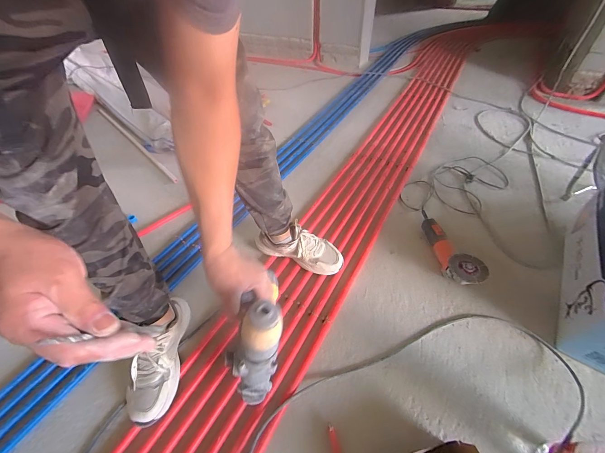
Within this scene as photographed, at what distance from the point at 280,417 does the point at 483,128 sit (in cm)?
164.6

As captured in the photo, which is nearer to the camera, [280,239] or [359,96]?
[280,239]

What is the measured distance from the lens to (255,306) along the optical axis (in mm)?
353

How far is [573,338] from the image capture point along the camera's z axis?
2.217 feet

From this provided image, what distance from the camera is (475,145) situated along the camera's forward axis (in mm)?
1344

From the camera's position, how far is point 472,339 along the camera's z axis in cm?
70.6

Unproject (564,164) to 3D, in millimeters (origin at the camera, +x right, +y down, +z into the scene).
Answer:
(1182, -279, 1219)

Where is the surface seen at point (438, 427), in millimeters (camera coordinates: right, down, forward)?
(295, 437, 586)

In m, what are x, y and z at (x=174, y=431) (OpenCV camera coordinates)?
(-0.282, 0.451, 0.592)

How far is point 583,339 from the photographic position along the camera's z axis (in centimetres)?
65.2

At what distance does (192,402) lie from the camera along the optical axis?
0.62 meters

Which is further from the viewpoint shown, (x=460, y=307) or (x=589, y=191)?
(x=589, y=191)

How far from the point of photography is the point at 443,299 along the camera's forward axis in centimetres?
78.8

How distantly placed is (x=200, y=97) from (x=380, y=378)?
69.5 cm

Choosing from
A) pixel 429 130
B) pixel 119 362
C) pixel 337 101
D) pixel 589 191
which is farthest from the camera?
pixel 337 101

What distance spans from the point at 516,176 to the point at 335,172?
77.8 centimetres

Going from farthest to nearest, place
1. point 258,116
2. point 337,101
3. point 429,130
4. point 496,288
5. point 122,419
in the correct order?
point 337,101 → point 429,130 → point 496,288 → point 122,419 → point 258,116

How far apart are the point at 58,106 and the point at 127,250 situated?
266mm

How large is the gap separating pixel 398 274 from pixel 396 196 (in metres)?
0.36

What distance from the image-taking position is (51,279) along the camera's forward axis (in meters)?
0.22

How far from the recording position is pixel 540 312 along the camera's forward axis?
0.77 m

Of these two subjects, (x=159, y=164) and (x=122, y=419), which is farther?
(x=159, y=164)

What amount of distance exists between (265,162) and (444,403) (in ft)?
2.25
